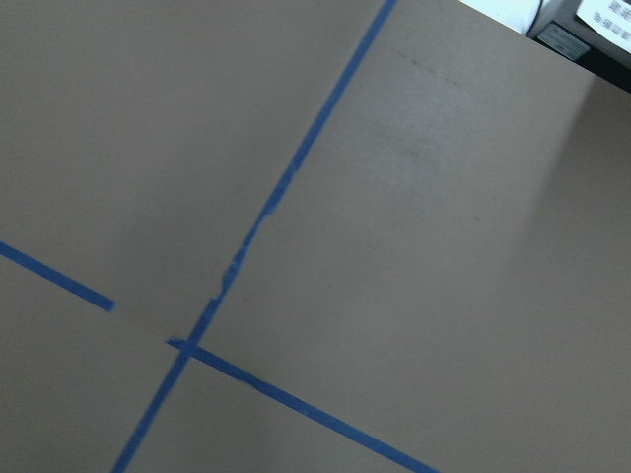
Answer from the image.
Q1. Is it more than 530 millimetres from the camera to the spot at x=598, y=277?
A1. No

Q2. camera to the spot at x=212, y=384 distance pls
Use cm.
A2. Approx. 37.5 centimetres

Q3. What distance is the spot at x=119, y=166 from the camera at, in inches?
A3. Approx. 15.4 inches

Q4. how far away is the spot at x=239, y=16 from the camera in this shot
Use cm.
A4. Approx. 41.5 centimetres

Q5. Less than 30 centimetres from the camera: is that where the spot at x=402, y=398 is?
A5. No

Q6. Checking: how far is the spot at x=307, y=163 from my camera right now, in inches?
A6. Approx. 15.9 inches

